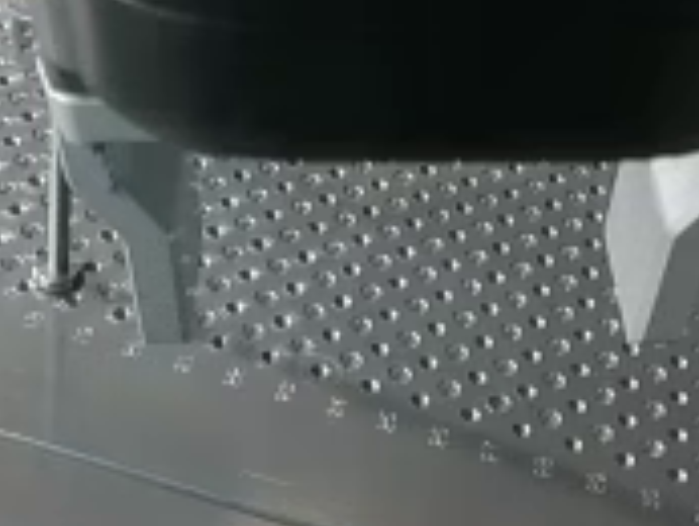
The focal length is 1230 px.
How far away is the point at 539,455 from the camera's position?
0.465m

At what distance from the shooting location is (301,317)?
49.3cm

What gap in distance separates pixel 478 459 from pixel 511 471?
0.49 inches

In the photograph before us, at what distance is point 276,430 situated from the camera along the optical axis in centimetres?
44.9

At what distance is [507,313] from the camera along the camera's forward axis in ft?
1.693

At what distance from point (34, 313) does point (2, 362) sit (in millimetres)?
26

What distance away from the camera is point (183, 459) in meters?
0.433

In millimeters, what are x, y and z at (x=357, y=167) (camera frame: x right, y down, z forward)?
(4, -44, 569)

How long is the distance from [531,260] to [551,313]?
0.103 ft

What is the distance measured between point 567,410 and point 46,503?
0.202 meters

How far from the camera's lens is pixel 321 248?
0.524 m

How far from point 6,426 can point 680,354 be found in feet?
0.899

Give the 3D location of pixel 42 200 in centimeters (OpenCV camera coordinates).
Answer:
(-13.0, -2.7, 51.7)

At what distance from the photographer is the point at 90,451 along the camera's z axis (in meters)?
0.428

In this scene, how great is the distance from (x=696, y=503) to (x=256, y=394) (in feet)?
0.552

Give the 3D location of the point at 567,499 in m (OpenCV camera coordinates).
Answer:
(0.079, 0.086, 0.452)

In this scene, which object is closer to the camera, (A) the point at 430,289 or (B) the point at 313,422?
(B) the point at 313,422

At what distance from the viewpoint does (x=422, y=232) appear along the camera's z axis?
545 millimetres

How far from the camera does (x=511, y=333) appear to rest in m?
0.513
